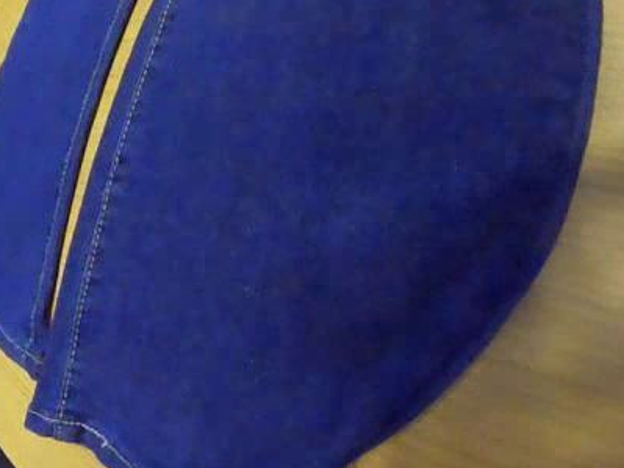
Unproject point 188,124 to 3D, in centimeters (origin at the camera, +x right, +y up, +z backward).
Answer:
(-4.8, 5.0, -18.9)

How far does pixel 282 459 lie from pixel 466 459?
0.193ft

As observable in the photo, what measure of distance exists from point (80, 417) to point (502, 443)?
0.612ft

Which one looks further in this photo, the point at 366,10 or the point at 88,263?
the point at 88,263

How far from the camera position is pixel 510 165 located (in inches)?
4.80

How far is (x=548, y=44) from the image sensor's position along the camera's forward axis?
119mm

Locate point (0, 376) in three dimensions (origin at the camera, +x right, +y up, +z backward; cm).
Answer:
(-21.0, -10.7, -27.9)

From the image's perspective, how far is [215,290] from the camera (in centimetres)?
17.2

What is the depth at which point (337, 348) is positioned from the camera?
143 millimetres

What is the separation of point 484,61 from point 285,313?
0.105m

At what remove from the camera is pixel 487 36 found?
0.129 meters

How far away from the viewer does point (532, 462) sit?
0.111m

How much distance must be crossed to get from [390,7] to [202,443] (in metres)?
0.183

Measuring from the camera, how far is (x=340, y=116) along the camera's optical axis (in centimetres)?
15.1

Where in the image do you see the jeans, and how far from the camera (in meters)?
[343, 136], 0.151 meters

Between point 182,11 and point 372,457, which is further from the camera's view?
point 182,11

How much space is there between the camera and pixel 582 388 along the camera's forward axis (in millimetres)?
109
